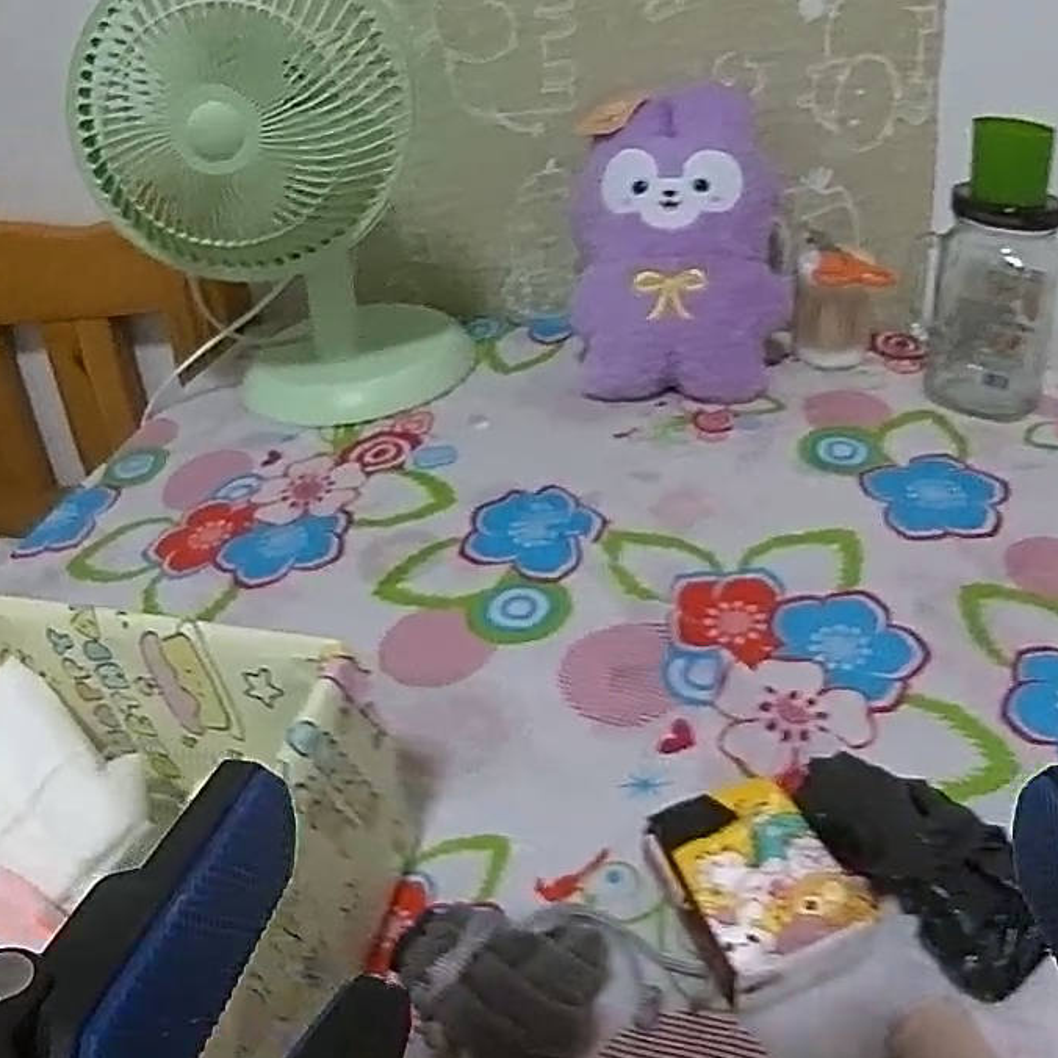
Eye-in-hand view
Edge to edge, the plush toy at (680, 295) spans 13 centimeters.
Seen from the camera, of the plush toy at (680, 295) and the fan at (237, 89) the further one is the plush toy.
